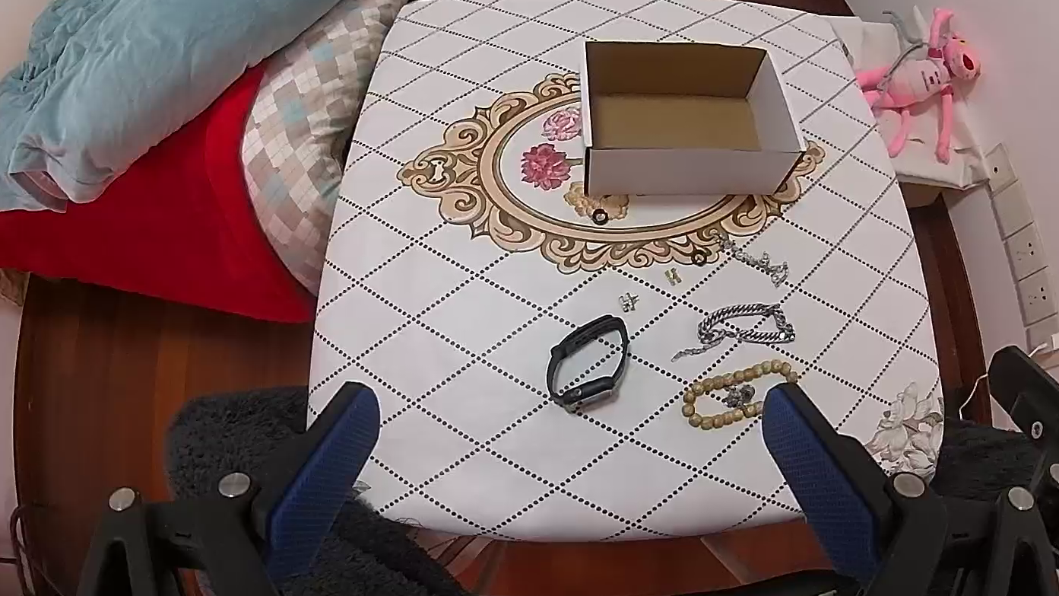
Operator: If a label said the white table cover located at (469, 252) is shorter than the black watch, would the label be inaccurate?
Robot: yes
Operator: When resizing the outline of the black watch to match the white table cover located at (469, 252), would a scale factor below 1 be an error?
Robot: yes
